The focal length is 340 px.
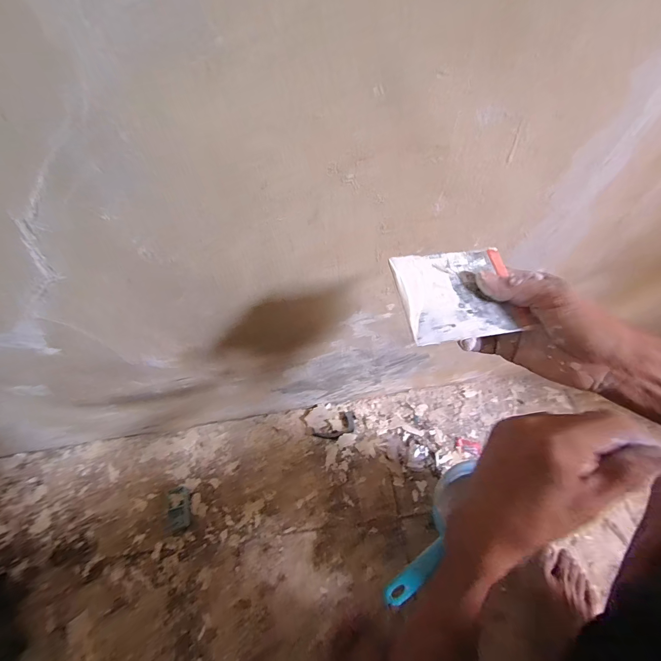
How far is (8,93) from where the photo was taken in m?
0.21

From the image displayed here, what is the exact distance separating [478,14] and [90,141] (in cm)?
27.5

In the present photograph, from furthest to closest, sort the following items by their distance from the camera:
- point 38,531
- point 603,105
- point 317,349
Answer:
point 38,531 > point 317,349 > point 603,105

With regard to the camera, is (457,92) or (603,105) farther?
(603,105)

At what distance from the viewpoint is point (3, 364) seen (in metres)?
0.43

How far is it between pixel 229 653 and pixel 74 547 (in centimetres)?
36.0

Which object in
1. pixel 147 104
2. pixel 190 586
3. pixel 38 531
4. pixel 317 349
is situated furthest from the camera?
pixel 38 531

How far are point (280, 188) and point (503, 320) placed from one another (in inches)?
8.55

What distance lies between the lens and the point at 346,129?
0.853 ft

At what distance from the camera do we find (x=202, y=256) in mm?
346

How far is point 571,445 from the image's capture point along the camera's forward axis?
7.91 inches

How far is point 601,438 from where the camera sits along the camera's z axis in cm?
20.4

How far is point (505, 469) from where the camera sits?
0.22m

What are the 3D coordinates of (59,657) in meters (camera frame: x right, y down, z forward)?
(-0.457, 0.552, 0.569)

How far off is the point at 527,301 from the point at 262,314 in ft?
0.98

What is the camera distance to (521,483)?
0.21 m

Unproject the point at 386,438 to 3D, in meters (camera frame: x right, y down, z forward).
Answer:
(0.115, 0.222, 0.696)

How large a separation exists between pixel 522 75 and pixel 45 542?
3.278 ft

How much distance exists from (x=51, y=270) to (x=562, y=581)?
0.81 metres

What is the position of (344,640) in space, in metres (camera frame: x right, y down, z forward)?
(0.022, 0.498, 0.542)

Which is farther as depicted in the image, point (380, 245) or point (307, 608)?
point (307, 608)

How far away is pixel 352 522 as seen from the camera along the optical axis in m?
0.63

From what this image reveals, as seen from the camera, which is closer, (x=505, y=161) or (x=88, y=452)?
(x=505, y=161)
